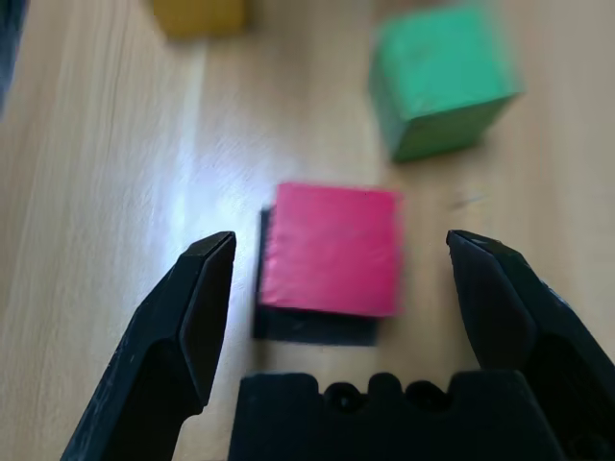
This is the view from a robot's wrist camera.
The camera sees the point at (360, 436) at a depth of 53 millimetres.
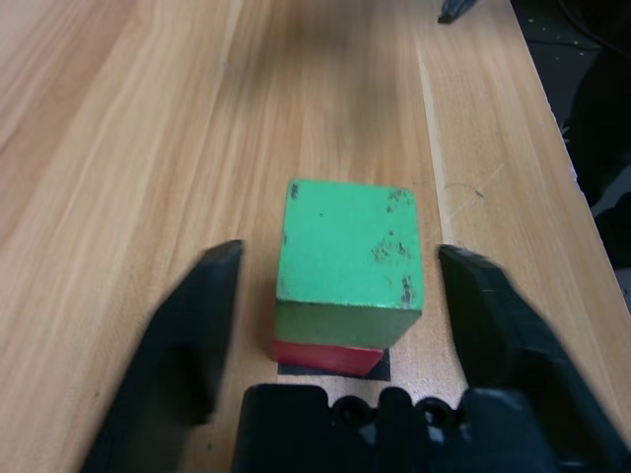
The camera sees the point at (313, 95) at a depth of 262 millimetres.
